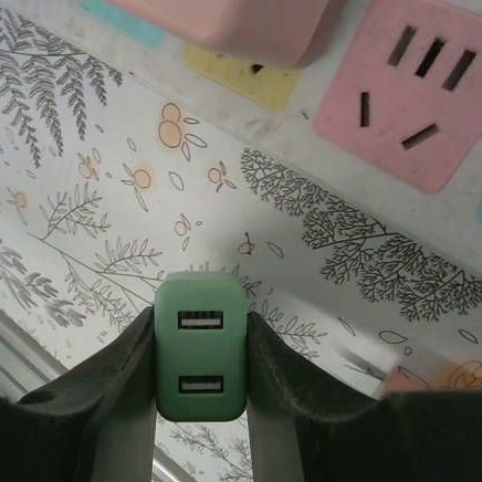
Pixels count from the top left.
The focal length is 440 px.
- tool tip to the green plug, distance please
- 3.2 cm
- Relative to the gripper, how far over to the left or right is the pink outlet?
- right 4.9 cm
